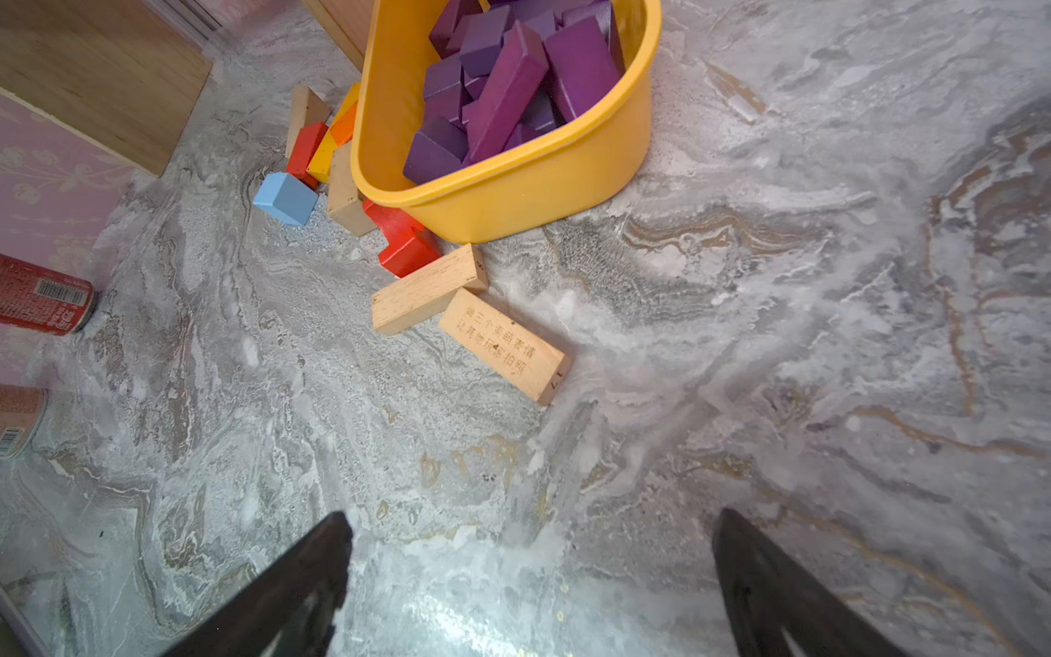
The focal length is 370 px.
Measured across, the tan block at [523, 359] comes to 1.0 in.
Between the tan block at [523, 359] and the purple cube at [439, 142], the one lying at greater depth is the purple cube.
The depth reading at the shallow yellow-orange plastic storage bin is 6.6 in.
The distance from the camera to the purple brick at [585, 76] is 7.3 in.
